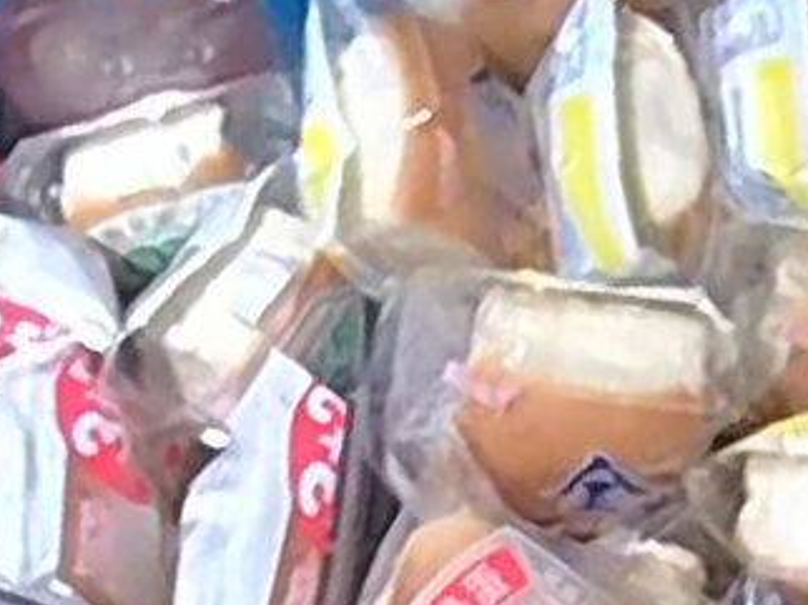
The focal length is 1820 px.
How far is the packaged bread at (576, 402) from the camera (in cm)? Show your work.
Opposite edges: (373, 402), (731, 402)
True size: about 11.0 cm
Size in the image = 731 - 373 = 358 px
Distance = focal length * true size / size in the image = 1820 * 11.0 / 358 = 55.9 cm
